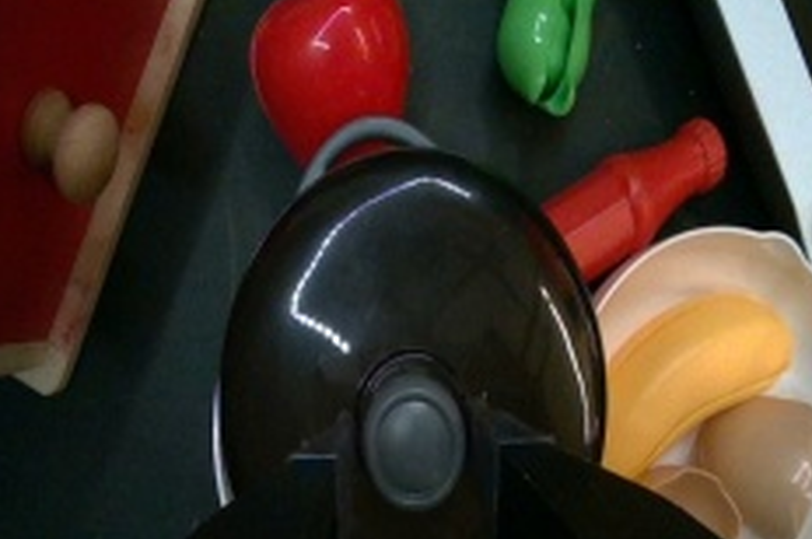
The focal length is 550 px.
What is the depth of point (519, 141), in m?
0.22
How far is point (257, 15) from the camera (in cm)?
21.1
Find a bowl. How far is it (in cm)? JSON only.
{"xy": [747, 274], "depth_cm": 20.2}
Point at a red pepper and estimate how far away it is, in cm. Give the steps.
Location: (330, 50)
Opposite edges: (252, 82), (399, 8)
Apparent size = sqrt((399 - 252)**2 + (82 - 8)**2) = 165 px
True size ~ 5.1 cm
Distance = focal length * true size / apparent size = 550 * 5.1 / 165 = 17.0 cm
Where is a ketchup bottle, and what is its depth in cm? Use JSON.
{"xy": [642, 194], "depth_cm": 19.4}
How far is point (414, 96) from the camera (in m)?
0.22
